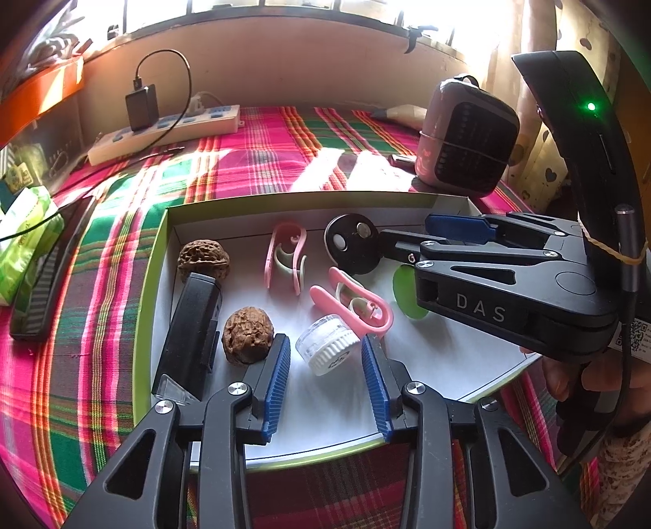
Measured from the camera, the spot at column 151, row 305 is 0.103 m away.
As for the spot at column 468, row 405 and the spot at column 246, row 287, the farther away is the spot at column 246, row 287.
In the real scene, the spot at column 468, row 405 and the spot at column 326, row 243 are separated by 0.115 m, point to point.
